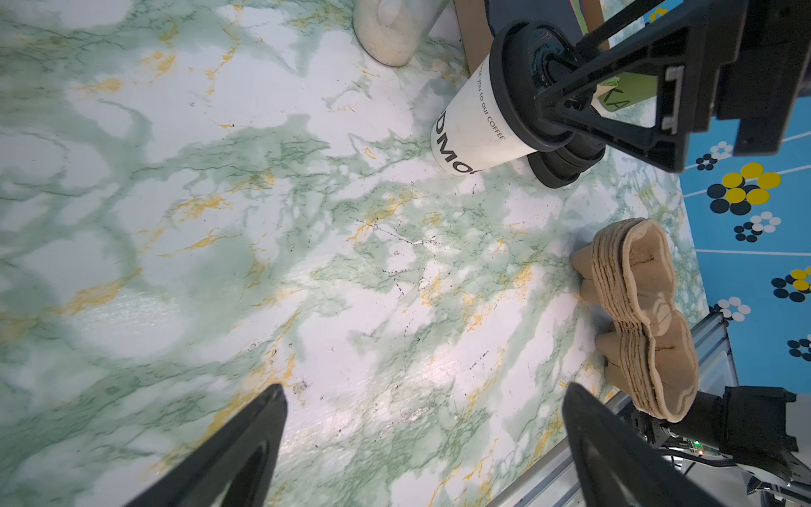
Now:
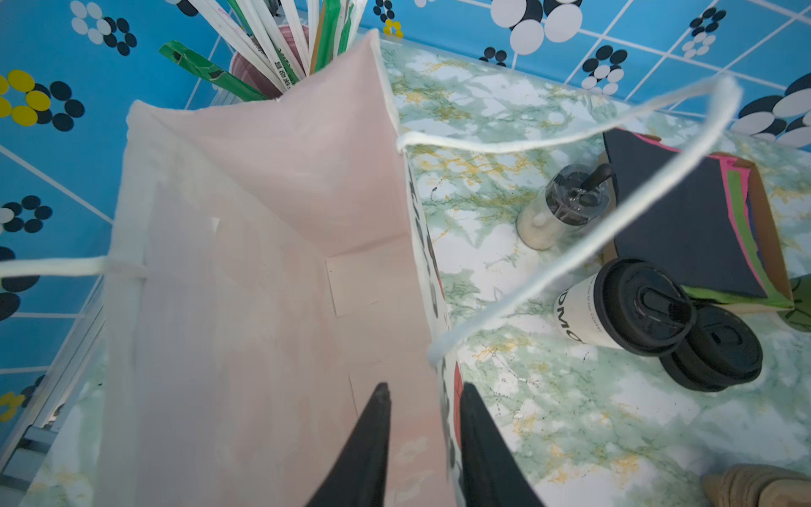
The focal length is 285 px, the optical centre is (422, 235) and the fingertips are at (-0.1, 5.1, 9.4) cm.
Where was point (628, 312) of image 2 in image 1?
[537, 91]
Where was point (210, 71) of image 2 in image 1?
out of view
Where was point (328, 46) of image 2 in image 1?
out of view
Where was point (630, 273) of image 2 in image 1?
[528, 40]
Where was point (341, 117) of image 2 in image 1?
out of view
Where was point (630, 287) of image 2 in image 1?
[532, 56]
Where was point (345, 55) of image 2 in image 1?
out of view
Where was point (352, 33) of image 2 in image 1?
out of view
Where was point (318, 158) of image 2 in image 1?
out of view
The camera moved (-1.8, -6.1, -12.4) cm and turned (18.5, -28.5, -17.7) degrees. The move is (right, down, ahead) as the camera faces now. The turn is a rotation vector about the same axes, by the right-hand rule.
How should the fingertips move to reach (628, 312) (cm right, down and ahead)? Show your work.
Match in image 1: (537, 91)
Lens distortion: small
Without the rotation = (537, 91) rotated by (-18.5, 28.5, 17.7) degrees = (782, 235)
Shift in x = 782 - 628 = 154 px
Pixels from centre = 782 - 422 = 360 px
Depth = (focal length * move right - pixels from centre * move ahead) / shift = (285 * (-1.8) - 360 * (-12.4)) / 154 = (-513 - (-4464)) / 154 = 3951 / 154 = 25.7 cm
Right of the camera ≈ 18.6 cm
Down from the camera ≈ 6.6 cm
From the fingertips = (right, down, depth) - fingertips = (18.6, 6.6, 25.7) - (-0.1, 5.1, 9.4) = (18.7, 1.5, 16.3) cm
Between the fingers? no
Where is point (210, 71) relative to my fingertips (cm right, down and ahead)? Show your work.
Match in image 1: out of view, so can't triangulate
Depth by eye ≈ 19.4 cm
Right of the camera ≈ -14.6 cm
Down from the camera ≈ -10.4 cm
From the fingertips = (right, down, depth) - fingertips = (-14.6, -10.4, 19.4) - (-0.1, 5.1, 9.4) = (-14.5, -15.5, 10.0) cm
Between the fingers? no
